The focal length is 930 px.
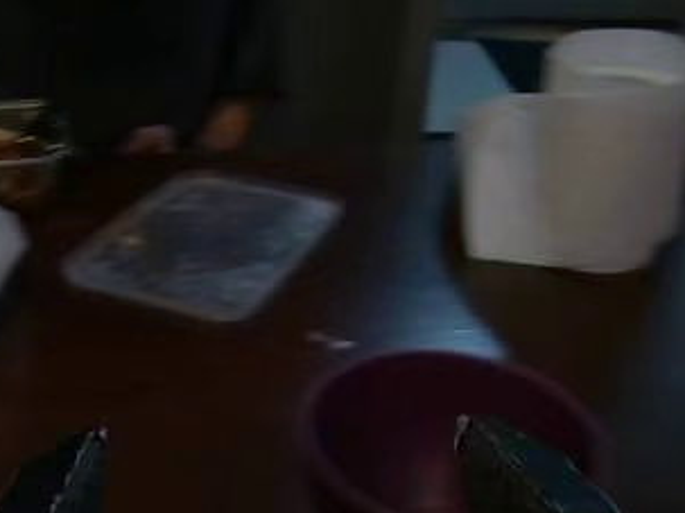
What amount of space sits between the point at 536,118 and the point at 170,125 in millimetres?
486

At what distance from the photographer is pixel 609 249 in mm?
529

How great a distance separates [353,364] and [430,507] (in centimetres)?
5.8

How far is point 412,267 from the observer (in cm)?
52.9

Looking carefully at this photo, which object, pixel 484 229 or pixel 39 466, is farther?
pixel 484 229

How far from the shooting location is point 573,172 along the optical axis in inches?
20.32

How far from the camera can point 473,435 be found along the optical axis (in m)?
0.103

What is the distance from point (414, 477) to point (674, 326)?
0.711ft

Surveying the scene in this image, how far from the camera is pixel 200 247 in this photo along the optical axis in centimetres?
53.1

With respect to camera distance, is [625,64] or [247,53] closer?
[625,64]

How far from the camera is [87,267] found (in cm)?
50.5

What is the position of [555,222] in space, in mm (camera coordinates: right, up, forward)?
(115, 17, 529)

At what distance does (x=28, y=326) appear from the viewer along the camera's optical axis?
449 mm

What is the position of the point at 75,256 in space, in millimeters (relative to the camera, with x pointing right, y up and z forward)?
(-154, 0, 516)

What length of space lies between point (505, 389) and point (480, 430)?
0.753 feet

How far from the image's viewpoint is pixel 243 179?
622 millimetres
